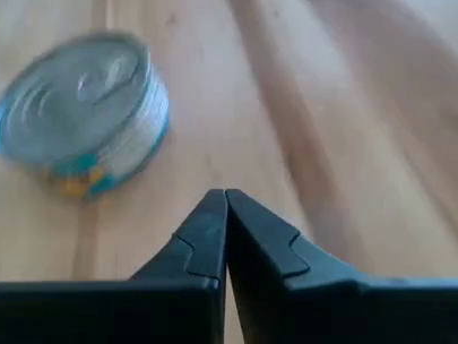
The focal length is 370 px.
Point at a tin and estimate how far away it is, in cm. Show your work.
Position in the image: (79, 118)
Edge pixels: (31, 169), (148, 52)
Size in pixels = √((148 - 31)² + (169 - 52)²) = 165 px
Physical size ≈ 8.1 cm
Depth = focal length × physical size / size in pixels = 370 × 8.1 / 165 = 18.2 cm
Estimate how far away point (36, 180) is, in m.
0.19
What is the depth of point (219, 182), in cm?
16.0
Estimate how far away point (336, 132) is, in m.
0.16
